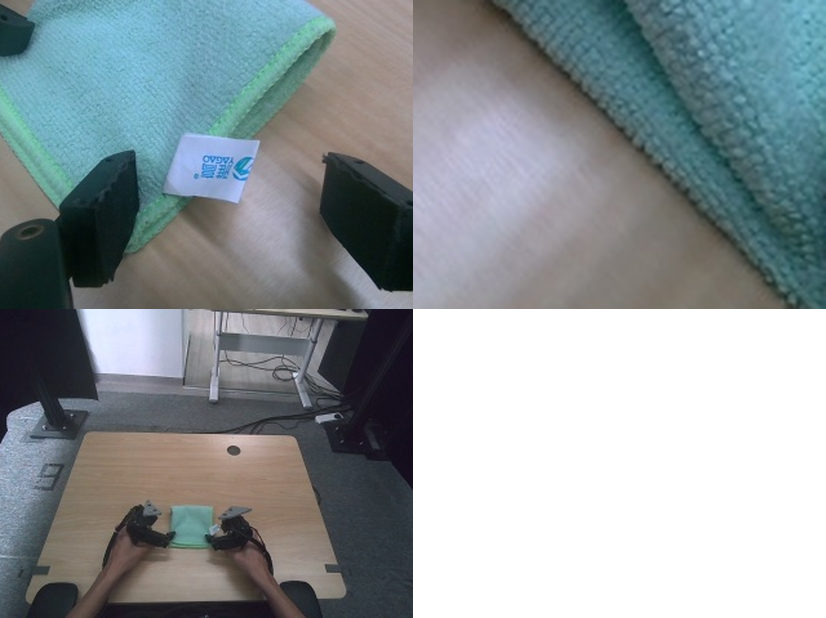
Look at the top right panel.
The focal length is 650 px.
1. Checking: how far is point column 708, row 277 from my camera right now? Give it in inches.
4.1
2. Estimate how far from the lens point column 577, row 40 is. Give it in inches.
3.8
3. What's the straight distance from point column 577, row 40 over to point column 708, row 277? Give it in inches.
1.6
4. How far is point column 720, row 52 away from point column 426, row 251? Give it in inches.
2.0
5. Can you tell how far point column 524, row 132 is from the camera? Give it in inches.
4.2
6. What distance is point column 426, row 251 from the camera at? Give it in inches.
3.7
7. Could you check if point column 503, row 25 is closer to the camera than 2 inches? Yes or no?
No.
